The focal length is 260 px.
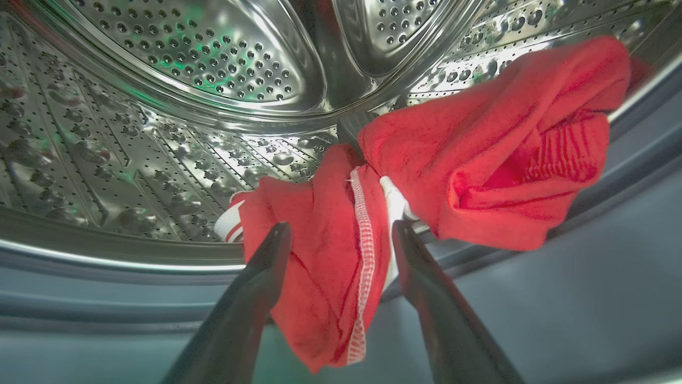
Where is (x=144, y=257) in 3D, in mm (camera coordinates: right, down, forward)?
(-122, 45, 160)

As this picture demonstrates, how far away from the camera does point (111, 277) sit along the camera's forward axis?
0.14 meters

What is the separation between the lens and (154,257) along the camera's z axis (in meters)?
0.16

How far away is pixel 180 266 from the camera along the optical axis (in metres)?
0.17

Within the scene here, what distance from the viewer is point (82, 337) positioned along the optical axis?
0.376ft

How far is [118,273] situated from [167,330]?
1.72 inches

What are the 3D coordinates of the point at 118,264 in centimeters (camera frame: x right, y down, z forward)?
(-12.9, 4.6, 14.7)

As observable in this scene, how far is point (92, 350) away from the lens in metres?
0.11

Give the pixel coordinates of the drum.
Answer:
[203, 70]

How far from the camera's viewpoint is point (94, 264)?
0.14 meters

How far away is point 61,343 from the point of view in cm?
10.8

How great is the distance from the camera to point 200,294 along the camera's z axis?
159 mm

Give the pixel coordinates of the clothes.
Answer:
[480, 149]
